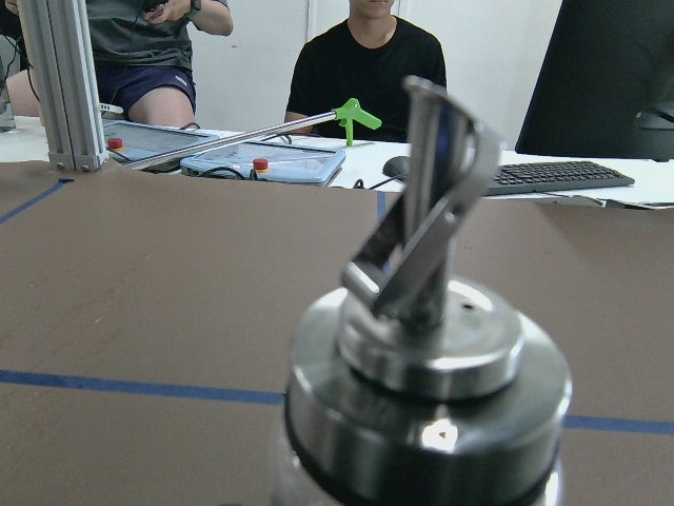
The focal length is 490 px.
How far is the spot at (x=81, y=176) beyond the spot at (x=645, y=446) as seen from the camera?
Around 33.4cm.
Is it more than 80cm from the camera to the spot at (x=118, y=19)? Answer yes or no.
Yes.
I need the actual distance from the spot at (x=81, y=176) to the spot at (x=434, y=194), not the on-screen one.
Around 65.3cm.
Is the spot at (x=263, y=472) at a shallower depth than the spot at (x=400, y=318)? Answer yes or no.
No.
Is the spot at (x=460, y=194) nearer than 3cm to the camera or not? Answer yes or no.
No.
